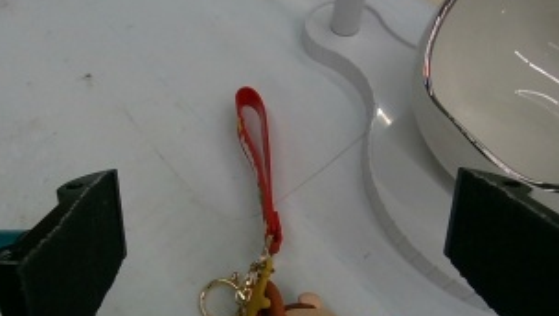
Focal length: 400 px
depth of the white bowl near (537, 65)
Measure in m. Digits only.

0.238

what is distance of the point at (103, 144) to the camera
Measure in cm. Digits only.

25.0

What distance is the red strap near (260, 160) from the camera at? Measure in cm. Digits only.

23.9

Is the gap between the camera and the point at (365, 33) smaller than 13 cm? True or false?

false

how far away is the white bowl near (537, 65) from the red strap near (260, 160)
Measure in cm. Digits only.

16.4

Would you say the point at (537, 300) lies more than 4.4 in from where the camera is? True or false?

false

